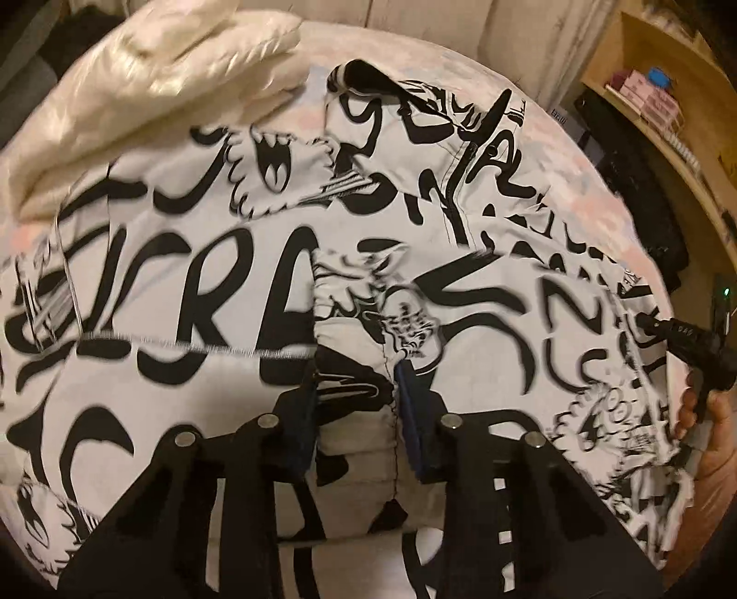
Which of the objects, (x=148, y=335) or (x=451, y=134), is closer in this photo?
(x=148, y=335)

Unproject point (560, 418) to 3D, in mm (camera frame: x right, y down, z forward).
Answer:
(149, 93, 162)

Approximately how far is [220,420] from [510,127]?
16.49 inches

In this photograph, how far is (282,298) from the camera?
163 millimetres

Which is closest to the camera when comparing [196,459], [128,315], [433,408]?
[196,459]

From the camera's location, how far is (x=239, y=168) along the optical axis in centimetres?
18.5

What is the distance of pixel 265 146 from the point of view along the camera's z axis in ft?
0.63

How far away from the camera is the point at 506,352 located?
7.15 inches

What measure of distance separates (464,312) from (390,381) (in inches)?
3.04

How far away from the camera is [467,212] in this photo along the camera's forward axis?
0.816ft

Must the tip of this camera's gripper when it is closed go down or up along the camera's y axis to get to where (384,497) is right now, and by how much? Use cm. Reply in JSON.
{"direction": "down", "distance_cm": 7.4}

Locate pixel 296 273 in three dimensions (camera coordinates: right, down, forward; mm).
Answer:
(-43, -14, 174)

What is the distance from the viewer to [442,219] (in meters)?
0.23

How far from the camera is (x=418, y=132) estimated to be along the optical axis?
252 millimetres

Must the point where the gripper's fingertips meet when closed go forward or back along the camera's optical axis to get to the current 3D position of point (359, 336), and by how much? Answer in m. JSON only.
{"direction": "forward", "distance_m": 0.030}

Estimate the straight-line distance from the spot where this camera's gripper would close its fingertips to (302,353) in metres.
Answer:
0.04

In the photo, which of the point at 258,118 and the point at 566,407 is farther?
the point at 258,118

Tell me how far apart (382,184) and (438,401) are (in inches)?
7.52

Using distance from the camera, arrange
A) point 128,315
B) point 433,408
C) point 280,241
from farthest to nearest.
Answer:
point 280,241, point 128,315, point 433,408

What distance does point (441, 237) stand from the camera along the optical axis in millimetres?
220

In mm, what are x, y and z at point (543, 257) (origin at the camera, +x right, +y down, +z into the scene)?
(184, -39, 248)

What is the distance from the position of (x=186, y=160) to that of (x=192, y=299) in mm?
111

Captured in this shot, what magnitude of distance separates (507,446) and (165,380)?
0.518 feet

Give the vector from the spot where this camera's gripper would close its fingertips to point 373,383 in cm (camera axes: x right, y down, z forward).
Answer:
(0.5, 1.2, 1.6)

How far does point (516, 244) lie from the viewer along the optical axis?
0.799 ft

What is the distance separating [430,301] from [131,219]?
22.3 centimetres

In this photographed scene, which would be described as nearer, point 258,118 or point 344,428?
point 344,428
